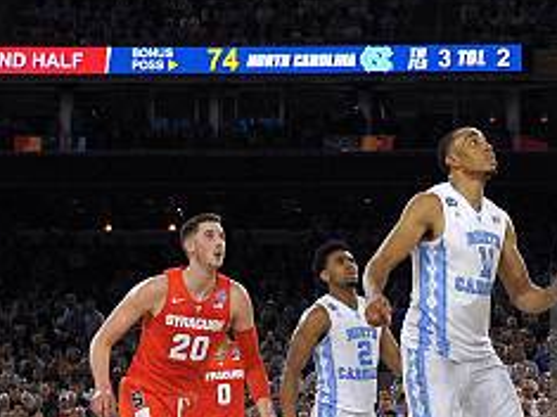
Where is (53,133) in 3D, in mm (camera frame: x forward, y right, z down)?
(32349, -3743, -1247)

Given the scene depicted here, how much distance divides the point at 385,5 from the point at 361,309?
22294 millimetres

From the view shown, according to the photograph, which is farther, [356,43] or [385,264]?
[356,43]

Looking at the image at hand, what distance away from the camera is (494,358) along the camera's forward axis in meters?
9.20

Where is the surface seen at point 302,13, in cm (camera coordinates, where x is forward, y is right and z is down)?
(3224, 40, -328)

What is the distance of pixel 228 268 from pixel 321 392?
2057 centimetres

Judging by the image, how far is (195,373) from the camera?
10.0 meters

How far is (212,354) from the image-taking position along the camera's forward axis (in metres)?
10.1

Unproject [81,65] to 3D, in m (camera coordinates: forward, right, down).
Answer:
(31.34, -3.17, -2.32)

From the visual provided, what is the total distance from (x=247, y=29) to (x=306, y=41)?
119cm

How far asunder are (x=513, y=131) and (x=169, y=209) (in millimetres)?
6250

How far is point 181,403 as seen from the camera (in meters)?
9.99

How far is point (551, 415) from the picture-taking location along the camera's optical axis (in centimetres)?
1817

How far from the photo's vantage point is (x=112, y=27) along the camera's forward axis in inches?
1275

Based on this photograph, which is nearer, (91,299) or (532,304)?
(532,304)

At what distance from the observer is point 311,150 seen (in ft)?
102

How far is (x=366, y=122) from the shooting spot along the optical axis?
31511 mm

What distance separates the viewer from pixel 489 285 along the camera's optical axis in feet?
30.2

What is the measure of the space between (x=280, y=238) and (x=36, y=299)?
15.1 feet

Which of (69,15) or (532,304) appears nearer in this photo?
(532,304)

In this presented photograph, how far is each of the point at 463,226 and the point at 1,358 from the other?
18.3 m
